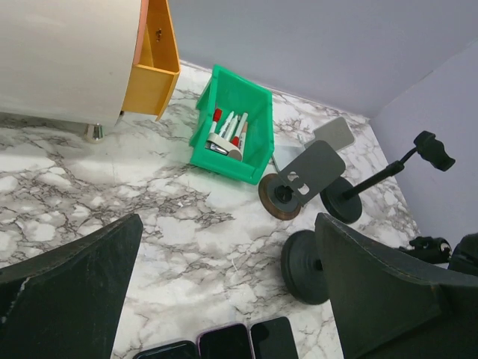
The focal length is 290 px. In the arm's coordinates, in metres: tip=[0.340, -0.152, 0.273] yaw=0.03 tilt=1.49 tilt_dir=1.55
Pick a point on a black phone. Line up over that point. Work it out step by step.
Black phone: at (178, 348)
Spot straight below the gripper: (121, 309)
Offset right in the image ~ 0.069 m
Offset up in the image ~ -0.036 m
Image right, in the arm's axes = (cos(yaw), sin(yaw)) = (cos(0.03), sin(0.03)) = (1.000, 0.030)
Image up, in the arm's axes = (-sin(yaw), cos(yaw)) = (-0.030, 1.000)
Move = offset right * image right + offset up * image up = 0.069 * (1.000, 0.030) + (-0.036) * (-0.030, 1.000) = (0.070, -0.034) m
Goal = tip + move = (0.340, -0.152) + (0.070, -0.034) = (0.410, -0.186) m
Distance to move = sqrt(0.070**2 + (-0.034)**2) = 0.078 m
Lined up before the move (within 0.02 m)? 0.078 >= 0.02, so no
